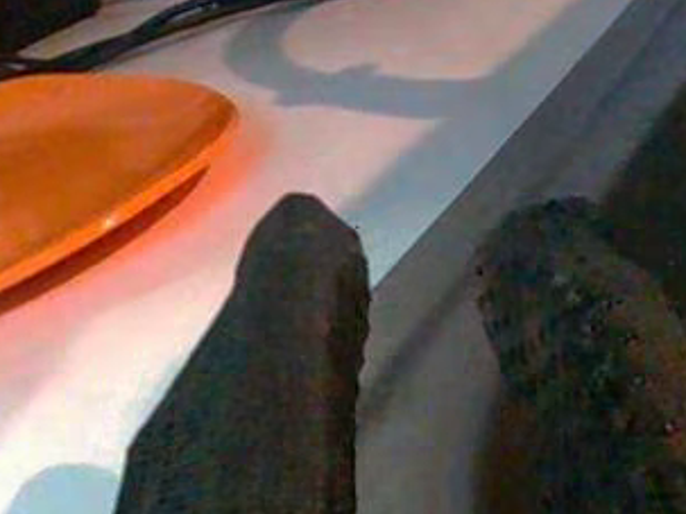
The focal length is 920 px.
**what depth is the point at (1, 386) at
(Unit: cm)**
About 22.1 cm.

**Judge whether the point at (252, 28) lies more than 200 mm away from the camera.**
yep

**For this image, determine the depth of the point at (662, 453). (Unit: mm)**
It's 64 mm away.

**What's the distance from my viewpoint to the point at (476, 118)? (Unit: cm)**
It's about 28.7 cm away.

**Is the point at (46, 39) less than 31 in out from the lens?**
yep

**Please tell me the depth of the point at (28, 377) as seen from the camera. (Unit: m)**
I'd say 0.221 m.

